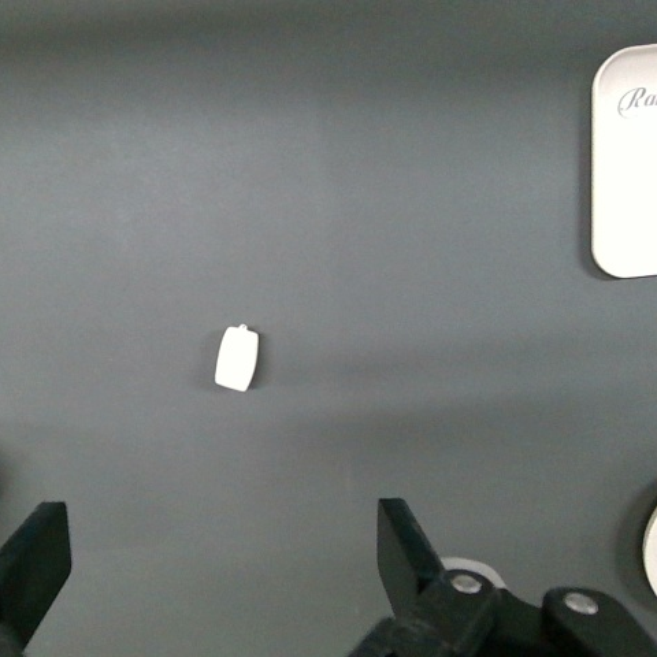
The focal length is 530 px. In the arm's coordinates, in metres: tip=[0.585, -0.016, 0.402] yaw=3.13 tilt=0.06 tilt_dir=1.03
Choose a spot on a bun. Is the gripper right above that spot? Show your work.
Bun: pixel (238, 359)
Spot straight below the gripper: (260, 341)
Gap right in the image ≈ -0.023 m
Gap up in the image ≈ -0.017 m
Image right, in the arm's axes = (cos(yaw), sin(yaw)) = (cos(3.13), sin(3.13)) = (-1.000, 0.012)
Image up, in the arm's axes = (-sin(yaw), cos(yaw)) = (-0.012, -1.000)
Move = gap right × image right + gap up × image up = -0.023 × (-1.000, 0.012) + (-0.017) × (-0.012, -1.000) = (0.023, 0.017) m
New position = tip + move = (0.585, -0.016) + (0.023, 0.017) = (0.608, 0.001) m
Length of the move = √(0.023² + 0.017²) = 0.029 m
Lined up (within 0.02 m)? 0.029 ≥ 0.02, so no
